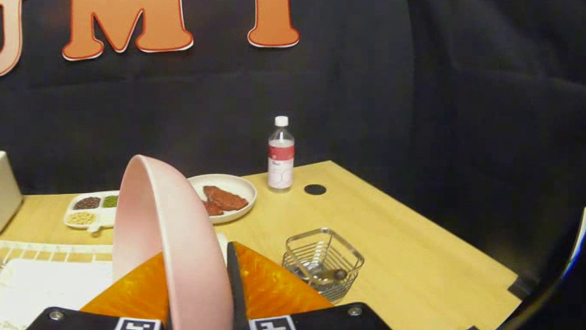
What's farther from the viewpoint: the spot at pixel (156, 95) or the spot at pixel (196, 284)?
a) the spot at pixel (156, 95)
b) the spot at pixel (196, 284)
a)
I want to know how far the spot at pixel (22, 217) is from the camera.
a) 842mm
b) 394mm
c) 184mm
b)
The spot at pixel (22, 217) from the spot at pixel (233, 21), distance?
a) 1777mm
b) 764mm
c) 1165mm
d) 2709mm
b)
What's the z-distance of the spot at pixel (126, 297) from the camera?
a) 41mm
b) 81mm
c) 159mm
b)
